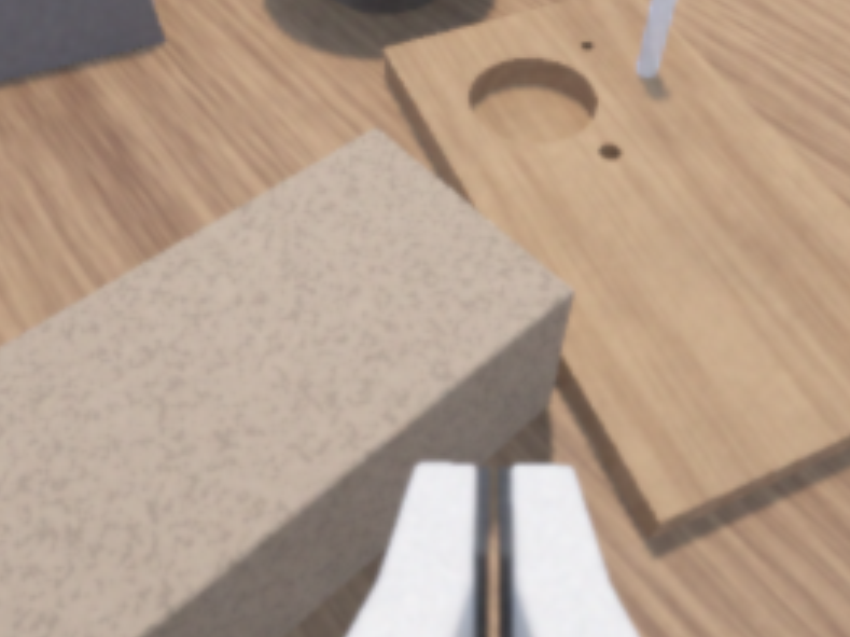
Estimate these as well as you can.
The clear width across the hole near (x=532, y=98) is 5.2 cm.
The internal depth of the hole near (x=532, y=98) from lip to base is 1.4 cm.
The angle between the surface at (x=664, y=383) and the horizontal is 0°.
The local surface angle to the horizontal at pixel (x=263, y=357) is 0°.
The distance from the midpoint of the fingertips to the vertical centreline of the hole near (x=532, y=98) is 20.2 cm.
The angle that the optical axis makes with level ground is 57°.
